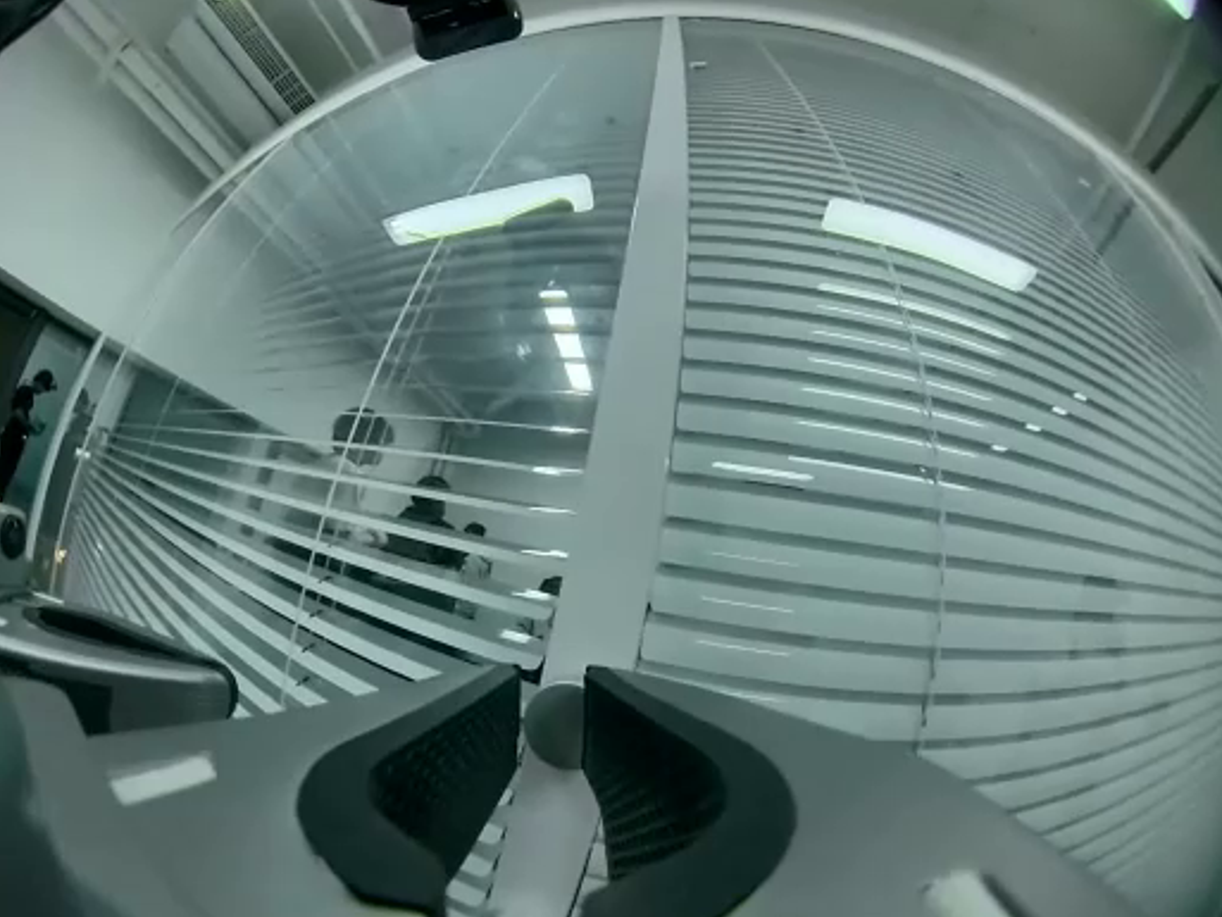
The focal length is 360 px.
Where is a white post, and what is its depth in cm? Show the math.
Position in the image: (632, 377)
Edge pixels: (607, 349), (678, 362)
Apparent span = sqrt((678 - 607)^2 + (362 - 349)^2) = 72 px
Actual span ≈ 3.4 cm
Depth = focal length * actual span / apparent span = 360 * 3.4 / 72 = 17.0 cm
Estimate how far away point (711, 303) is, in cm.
17.1
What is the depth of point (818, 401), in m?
0.147
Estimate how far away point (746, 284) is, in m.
0.172
